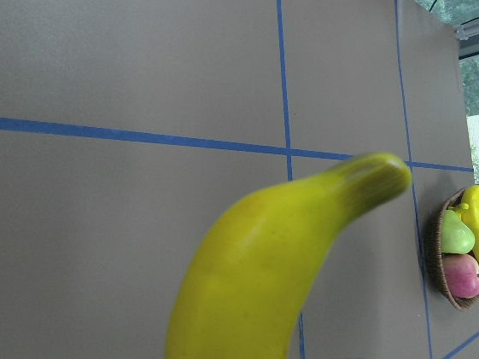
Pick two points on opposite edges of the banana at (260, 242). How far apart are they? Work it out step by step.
Physical span ≈ 3.5 cm
Endpoints: (222, 215), (312, 280)
Span in pixels = √((312 − 222)² + (280 − 215)²) = 111 px
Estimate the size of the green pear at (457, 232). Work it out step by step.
Physical span ≈ 6.7 cm
Endpoints: (456, 252), (459, 218)
Span in pixels = √((459 − 456)² + (252 − 218)²) = 34 px
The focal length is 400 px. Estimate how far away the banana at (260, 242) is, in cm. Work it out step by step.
Distance = focal length × physical span / span in pixels = 400 × 3.5 / 111 = 12.6 cm
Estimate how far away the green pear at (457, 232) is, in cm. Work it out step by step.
Distance = focal length × physical span / span in pixels = 400 × 6.7 / 34 = 78.8 cm
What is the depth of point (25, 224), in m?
0.319
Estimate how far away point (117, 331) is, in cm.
35.8
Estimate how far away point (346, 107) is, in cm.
66.8
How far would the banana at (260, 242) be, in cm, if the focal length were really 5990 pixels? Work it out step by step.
Distance = focal length × physical span / span in pixels = 5990 × 3.5 / 111 = 188.9 cm
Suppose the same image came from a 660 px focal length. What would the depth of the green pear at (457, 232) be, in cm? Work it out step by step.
Distance = focal length × physical span / span in pixels = 660 × 6.7 / 34 = 130.1 cm
